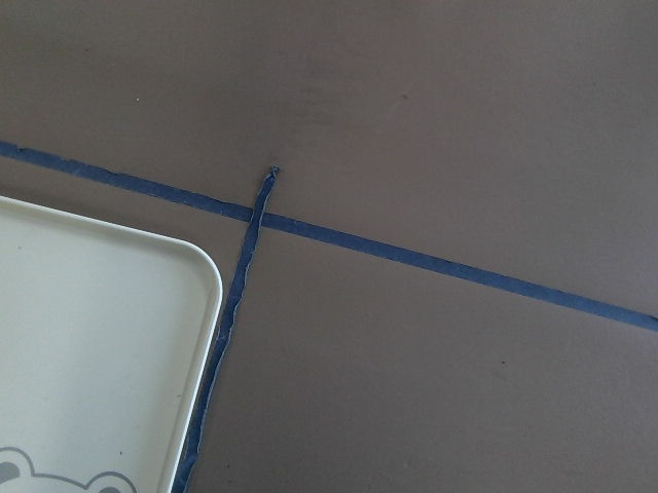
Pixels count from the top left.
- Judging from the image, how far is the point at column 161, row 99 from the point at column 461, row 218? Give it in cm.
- It's about 22.4 cm.
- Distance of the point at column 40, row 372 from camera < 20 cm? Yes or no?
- No.
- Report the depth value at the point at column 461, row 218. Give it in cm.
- Its depth is about 33.7 cm.
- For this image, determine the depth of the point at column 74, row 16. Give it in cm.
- Looks like 33.1 cm.
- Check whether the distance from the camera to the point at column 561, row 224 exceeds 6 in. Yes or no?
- Yes.
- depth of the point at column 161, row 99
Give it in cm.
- Close to 33.1 cm.
